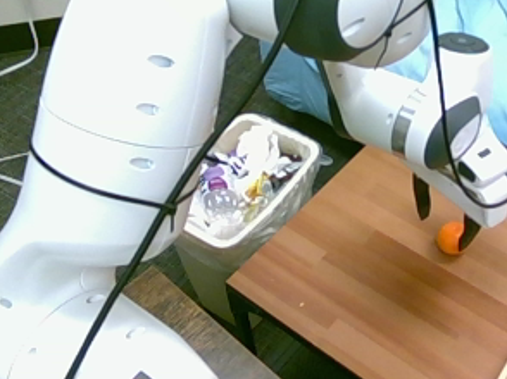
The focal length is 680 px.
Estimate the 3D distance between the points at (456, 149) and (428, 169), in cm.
18.9
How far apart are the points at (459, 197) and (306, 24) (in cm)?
57.8
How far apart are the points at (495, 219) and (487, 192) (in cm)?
5.3
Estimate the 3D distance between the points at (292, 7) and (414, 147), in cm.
40.1
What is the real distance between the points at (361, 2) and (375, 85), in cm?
40.5
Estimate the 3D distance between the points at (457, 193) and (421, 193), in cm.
10.5
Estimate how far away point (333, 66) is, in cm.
75.3
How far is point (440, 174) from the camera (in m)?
0.982
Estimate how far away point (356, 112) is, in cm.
83.8
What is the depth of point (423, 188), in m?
1.052
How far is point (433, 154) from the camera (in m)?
0.803
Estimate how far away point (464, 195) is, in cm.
95.2
